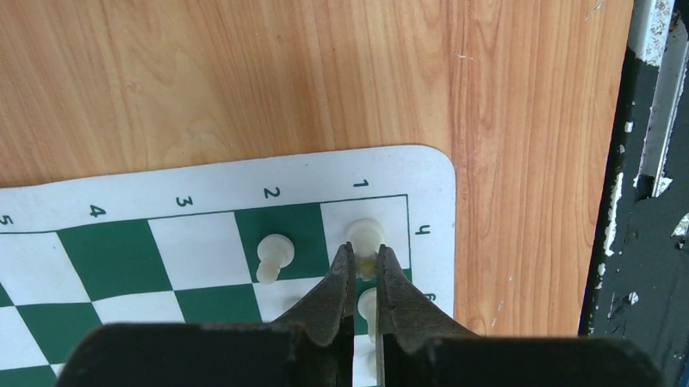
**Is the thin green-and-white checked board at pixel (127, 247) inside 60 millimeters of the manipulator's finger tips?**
no

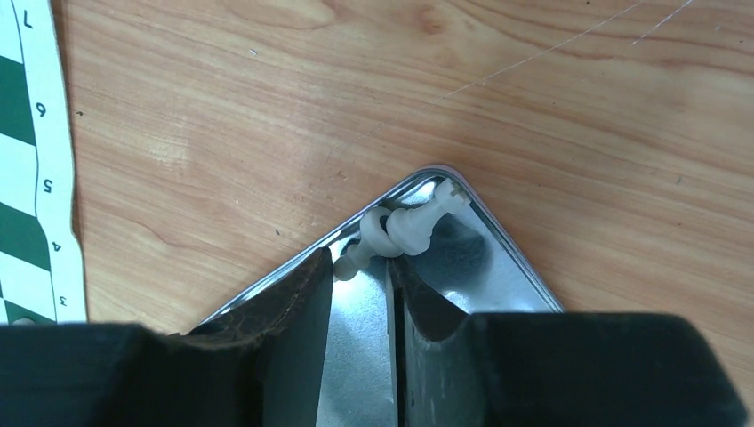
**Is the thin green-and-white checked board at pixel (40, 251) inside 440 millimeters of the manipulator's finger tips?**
yes

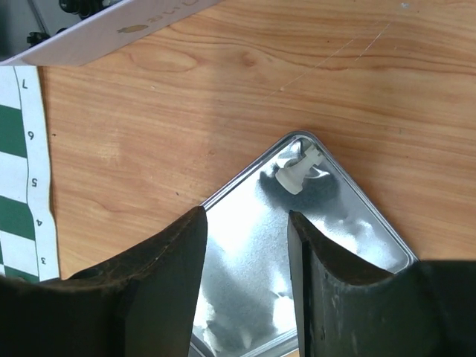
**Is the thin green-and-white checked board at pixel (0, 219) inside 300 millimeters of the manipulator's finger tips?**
yes

